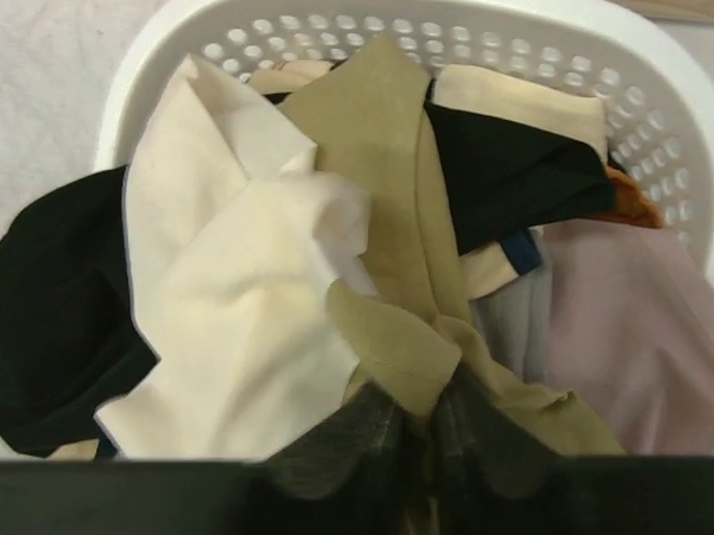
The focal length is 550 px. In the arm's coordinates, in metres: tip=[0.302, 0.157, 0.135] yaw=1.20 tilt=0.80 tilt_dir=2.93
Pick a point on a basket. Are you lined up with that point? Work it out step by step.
Basket: at (251, 16)
Spot straight below the gripper: (457, 312)
Offset right in the image ≈ -0.074 m
Offset up in the image ≈ 0.122 m
Image right, in the arm's axes = (cos(yaw), sin(yaw)) = (cos(1.20), sin(1.20)) = (0.362, 0.932)
Image up, in the arm's axes = (-sin(yaw), cos(yaw)) = (-0.932, 0.362)
Move = offset right × image right + offset up × image up = -0.074 × (0.362, 0.932) + 0.122 × (-0.932, 0.362) = (-0.140, -0.025) m
Target = tip + move = (0.302, 0.157) + (-0.140, -0.025) = (0.162, 0.132) m
Length of the move = √((-0.140)² + (-0.025)²) = 0.142 m
Lined up (within 0.02 m)? 0.142 ≥ 0.02, so no
